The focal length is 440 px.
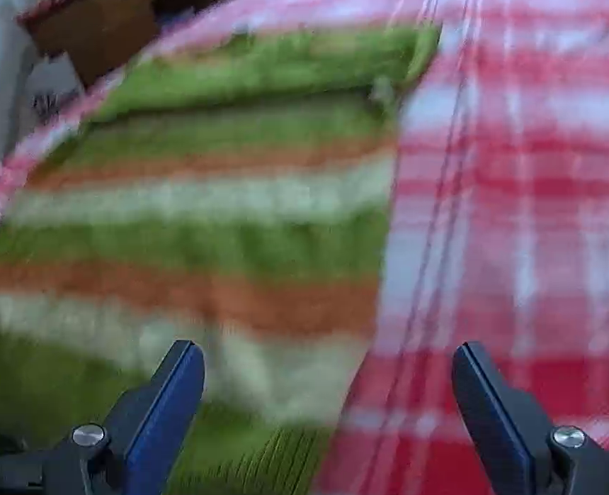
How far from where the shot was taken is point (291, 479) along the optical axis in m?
0.180

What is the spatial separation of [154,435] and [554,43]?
50.8 cm

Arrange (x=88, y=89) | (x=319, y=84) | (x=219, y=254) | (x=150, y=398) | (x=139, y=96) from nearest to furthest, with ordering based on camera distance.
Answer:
(x=150, y=398), (x=219, y=254), (x=319, y=84), (x=139, y=96), (x=88, y=89)

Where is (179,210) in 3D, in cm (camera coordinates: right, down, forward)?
(-9.7, -2.8, 32.6)

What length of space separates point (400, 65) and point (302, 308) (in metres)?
0.273

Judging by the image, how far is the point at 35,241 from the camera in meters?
0.377

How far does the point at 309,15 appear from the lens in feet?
2.100

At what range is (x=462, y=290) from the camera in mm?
214

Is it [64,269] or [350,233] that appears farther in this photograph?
[64,269]

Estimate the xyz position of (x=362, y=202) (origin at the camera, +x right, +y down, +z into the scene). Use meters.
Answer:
(0.036, -0.028, 0.271)

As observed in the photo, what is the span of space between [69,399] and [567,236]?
0.336 m

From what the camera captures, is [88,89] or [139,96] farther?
[88,89]

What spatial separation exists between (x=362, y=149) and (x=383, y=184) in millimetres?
46

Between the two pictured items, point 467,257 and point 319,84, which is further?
point 319,84

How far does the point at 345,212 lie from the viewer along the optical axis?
0.270 m

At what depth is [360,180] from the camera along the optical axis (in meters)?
0.287

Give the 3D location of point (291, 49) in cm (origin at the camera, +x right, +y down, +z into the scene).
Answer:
(-1.9, -25.5, 52.3)

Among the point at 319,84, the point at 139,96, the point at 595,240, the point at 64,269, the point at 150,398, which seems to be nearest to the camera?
the point at 150,398

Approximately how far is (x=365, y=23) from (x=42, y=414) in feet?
1.945

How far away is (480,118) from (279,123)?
0.173m

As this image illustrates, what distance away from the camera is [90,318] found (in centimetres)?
29.1

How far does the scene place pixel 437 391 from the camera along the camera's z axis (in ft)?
0.610

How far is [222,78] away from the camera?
484 millimetres
